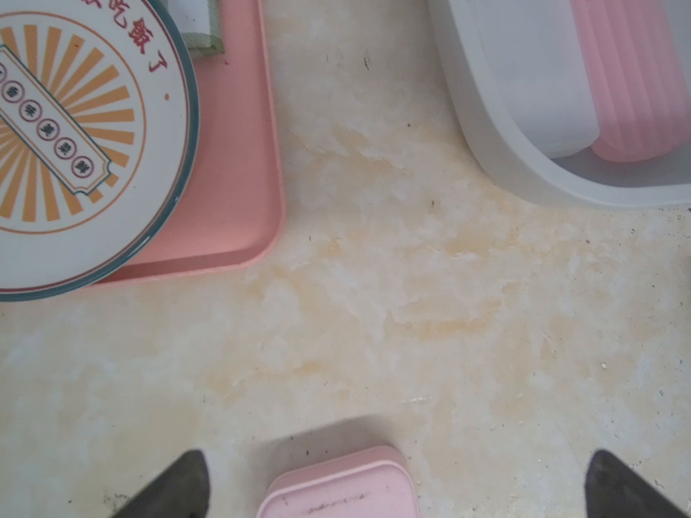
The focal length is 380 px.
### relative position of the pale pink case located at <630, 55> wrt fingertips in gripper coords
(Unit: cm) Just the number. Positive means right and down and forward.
(17.3, -7.6, 23.3)

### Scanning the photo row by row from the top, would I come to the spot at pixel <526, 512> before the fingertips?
no

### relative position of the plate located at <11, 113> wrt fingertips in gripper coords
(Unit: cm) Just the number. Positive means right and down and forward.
(-22.4, -4.9, 17.6)

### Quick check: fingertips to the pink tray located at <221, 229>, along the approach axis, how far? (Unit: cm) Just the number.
16.3

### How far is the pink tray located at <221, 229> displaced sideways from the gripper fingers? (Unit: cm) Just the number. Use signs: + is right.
-10.5

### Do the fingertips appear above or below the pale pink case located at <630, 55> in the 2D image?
below

